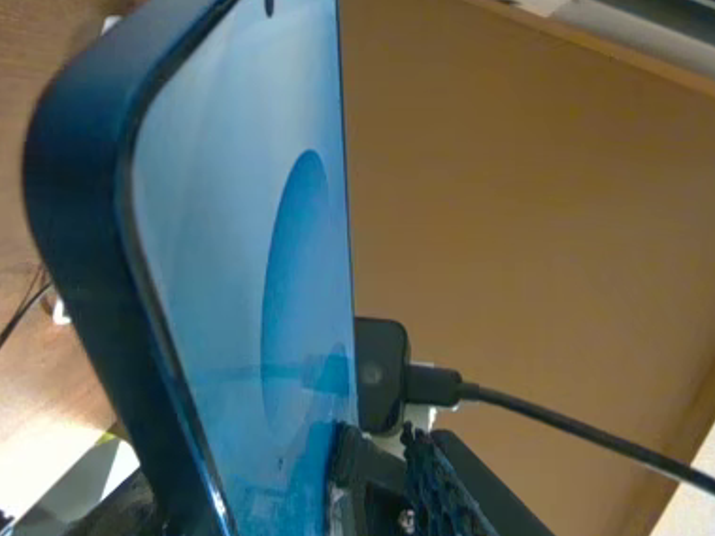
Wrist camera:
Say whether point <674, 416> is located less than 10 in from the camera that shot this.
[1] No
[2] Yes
[1] No
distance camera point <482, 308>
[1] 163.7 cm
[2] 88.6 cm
[2] 88.6 cm
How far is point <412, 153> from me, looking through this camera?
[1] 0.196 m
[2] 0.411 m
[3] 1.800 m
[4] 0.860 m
[4] 0.860 m
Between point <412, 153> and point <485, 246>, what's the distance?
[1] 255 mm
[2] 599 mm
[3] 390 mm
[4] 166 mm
[4] 166 mm
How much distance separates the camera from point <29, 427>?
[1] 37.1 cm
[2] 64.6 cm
[2] 64.6 cm
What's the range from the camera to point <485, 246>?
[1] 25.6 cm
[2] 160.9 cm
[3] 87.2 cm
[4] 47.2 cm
[3] 87.2 cm
